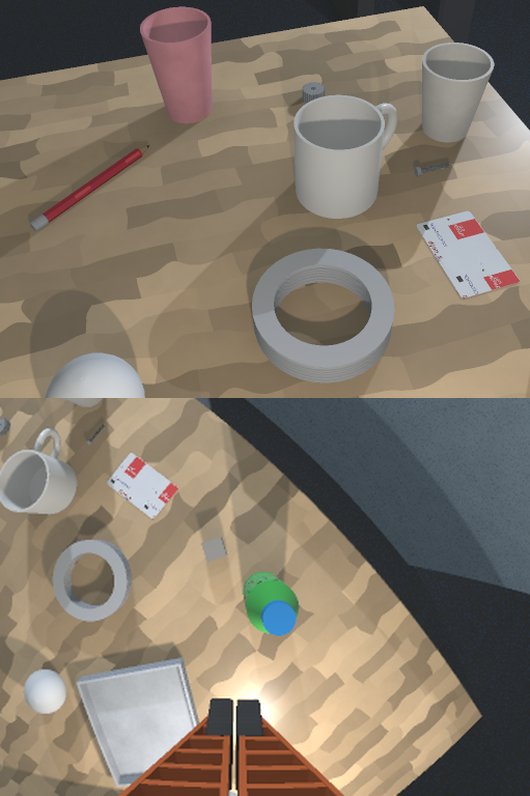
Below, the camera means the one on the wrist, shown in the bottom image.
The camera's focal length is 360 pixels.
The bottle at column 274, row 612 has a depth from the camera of 314 mm.
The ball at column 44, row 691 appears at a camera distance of 416 mm.
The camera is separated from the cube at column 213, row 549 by 443 mm.
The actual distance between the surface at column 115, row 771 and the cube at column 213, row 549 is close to 382 mm.
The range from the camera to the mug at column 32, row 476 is 420 mm.
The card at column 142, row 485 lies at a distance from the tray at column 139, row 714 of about 331 mm.
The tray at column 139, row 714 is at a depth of 492 mm.
